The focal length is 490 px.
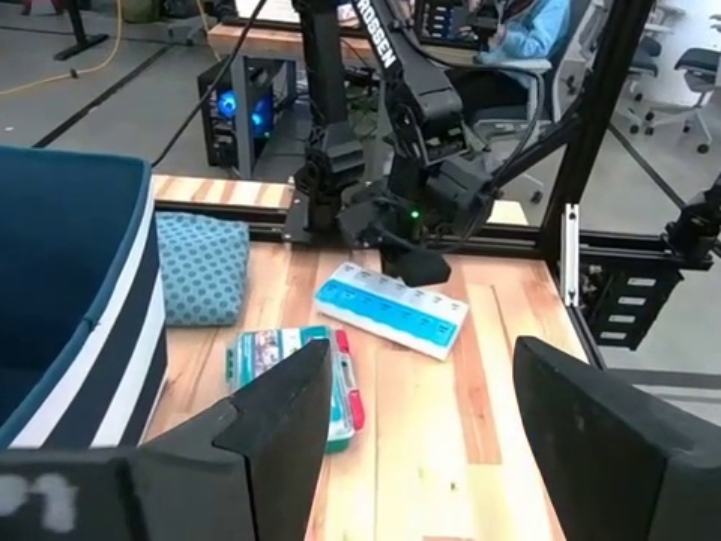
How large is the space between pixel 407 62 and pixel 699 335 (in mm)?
2041

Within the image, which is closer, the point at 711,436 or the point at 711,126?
the point at 711,436

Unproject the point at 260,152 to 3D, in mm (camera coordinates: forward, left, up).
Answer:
(2570, 516, 615)

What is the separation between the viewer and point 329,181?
0.706 metres

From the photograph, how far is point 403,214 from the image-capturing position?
60.0 centimetres

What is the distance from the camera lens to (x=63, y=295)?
19.44 inches

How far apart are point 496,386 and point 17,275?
522 mm

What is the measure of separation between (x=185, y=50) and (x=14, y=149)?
4683 mm

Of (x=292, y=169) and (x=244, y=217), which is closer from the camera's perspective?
(x=244, y=217)

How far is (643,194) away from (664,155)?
79.9 centimetres

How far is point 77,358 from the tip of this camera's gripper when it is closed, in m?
0.232

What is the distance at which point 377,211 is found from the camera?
23.83 inches

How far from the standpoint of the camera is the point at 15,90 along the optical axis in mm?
3528

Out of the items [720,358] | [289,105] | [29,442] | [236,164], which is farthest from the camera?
[289,105]

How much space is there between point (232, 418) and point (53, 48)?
5.350m

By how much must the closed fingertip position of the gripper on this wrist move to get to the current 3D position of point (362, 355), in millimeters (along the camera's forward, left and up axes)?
(494, 12, -85)

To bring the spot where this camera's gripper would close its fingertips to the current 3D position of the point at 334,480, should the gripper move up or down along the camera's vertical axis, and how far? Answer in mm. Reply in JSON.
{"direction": "down", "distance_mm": 184}

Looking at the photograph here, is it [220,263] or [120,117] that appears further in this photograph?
[120,117]

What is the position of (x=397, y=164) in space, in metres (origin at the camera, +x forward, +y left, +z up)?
(0.579, -0.045, 0.126)

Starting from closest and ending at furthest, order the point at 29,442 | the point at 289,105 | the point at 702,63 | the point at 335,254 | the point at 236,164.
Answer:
the point at 29,442 < the point at 335,254 < the point at 236,164 < the point at 289,105 < the point at 702,63

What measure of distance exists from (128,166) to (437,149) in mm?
313

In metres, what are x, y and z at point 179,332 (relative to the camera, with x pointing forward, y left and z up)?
(0.616, 0.225, -0.078)

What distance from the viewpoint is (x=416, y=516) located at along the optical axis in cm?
44.7

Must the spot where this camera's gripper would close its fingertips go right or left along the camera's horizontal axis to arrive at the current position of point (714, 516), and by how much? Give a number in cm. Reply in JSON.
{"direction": "right", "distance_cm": 2.2}

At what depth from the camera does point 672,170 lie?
327.4 centimetres

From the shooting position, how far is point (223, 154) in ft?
9.112

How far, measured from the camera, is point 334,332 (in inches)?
22.56
